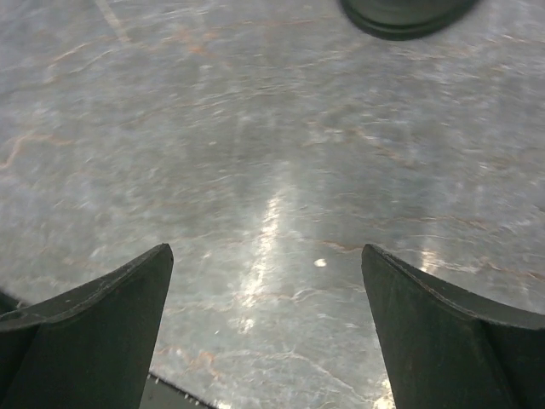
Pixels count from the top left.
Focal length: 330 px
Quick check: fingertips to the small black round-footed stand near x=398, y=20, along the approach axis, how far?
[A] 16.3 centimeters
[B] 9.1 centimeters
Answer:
A
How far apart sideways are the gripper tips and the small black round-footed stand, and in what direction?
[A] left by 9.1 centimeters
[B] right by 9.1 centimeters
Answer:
B
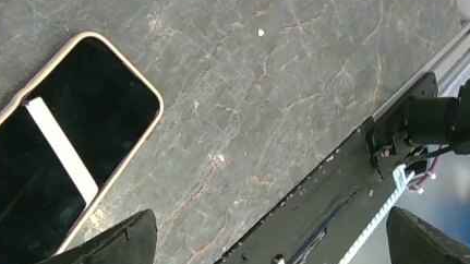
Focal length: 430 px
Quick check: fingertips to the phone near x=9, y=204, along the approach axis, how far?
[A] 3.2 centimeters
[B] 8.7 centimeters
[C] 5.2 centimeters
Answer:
C
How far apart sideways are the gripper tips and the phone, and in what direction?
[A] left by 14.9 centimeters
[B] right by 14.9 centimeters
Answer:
A
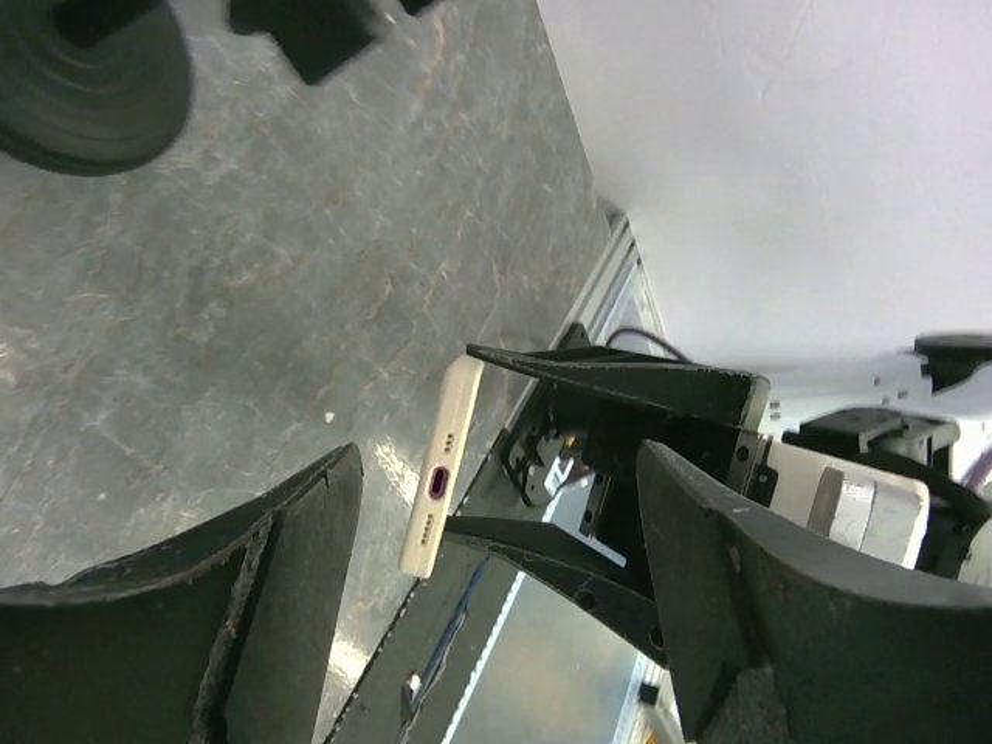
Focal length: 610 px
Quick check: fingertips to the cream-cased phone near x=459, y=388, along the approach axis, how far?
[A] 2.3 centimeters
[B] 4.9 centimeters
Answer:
B
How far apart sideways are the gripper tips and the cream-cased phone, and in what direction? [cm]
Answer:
left by 1.4 centimeters
